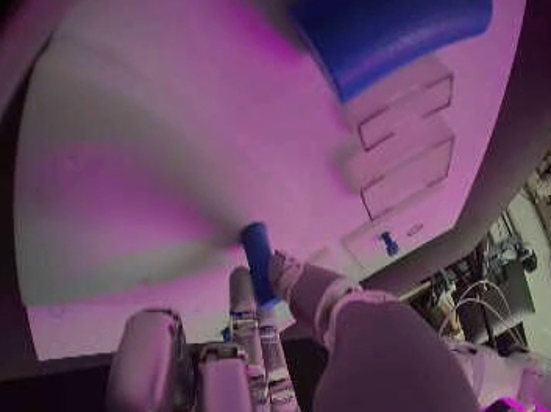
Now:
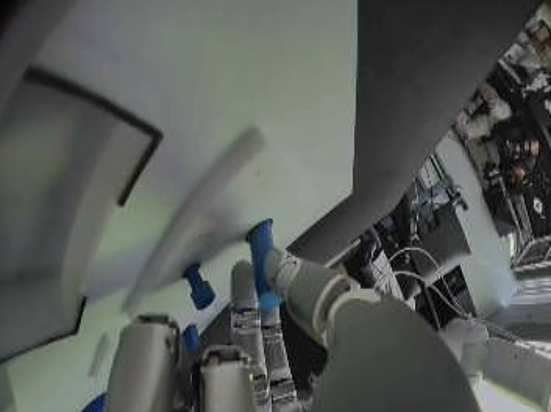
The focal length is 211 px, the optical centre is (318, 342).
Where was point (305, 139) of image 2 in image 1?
[451, 188]
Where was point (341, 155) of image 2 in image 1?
[459, 200]
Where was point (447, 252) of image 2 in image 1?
[513, 307]
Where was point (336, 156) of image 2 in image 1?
[457, 200]
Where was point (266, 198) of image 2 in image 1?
[425, 212]
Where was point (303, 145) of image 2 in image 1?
[450, 191]
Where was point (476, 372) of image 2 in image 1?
[531, 398]
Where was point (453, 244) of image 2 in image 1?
[519, 300]
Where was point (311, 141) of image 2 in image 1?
[453, 189]
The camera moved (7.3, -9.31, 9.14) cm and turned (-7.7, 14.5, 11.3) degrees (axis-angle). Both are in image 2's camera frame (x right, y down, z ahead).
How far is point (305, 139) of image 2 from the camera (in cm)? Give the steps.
Match in image 1: (451, 188)
Lens distortion: too large to triangulate
Depth by eye ~ 9.1 cm
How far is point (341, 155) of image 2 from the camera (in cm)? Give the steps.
Match in image 1: (459, 200)
Lens distortion: too large to triangulate
Depth by eye ~ 12.7 cm
